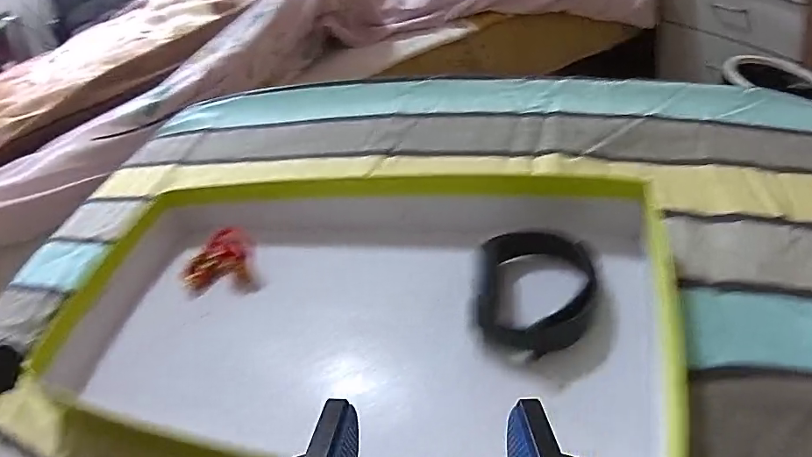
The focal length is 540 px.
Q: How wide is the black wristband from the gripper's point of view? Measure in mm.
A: Around 48 mm
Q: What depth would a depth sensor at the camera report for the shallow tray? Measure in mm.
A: Around 245 mm
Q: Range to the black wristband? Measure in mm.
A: Around 199 mm
